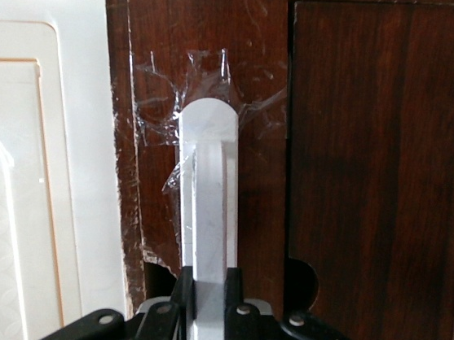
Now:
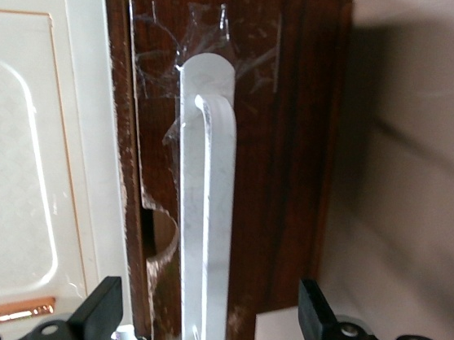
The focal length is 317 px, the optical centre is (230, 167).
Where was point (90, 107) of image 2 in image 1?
[88, 184]
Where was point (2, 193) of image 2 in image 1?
out of view
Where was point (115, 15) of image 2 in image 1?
[120, 56]
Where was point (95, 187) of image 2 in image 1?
[93, 295]
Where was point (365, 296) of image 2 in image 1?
out of view
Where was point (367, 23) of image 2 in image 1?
out of view
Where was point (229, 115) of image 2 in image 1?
moved
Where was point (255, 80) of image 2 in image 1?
moved
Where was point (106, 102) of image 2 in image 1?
[109, 177]
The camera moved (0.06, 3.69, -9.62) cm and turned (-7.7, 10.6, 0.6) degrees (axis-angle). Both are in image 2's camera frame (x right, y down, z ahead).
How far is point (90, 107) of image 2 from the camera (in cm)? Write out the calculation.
Same point in image 1: (88, 184)
Lens distortion: small
Without the rotation = (88, 184) rotated by (7.7, -10.6, -0.6) degrees = (10, 143)
Shift in x = 10 − 90 = -80 px
Pixels from centre = 10 − 230 = -220 px
Depth = (focal length × move right − pixels from centre × move ahead) ÷ shift = (317 × 0.06 − (-220) × (-9.62)) ÷ (-80) = (19.02 − 2116.4) ÷ (-80) = -2097.38 ÷ (-80) = 26.2 cm
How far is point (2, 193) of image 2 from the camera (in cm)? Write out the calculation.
Same point in image 1: out of view, so can't triangulate
Estimated depth ≈ 26.3 cm
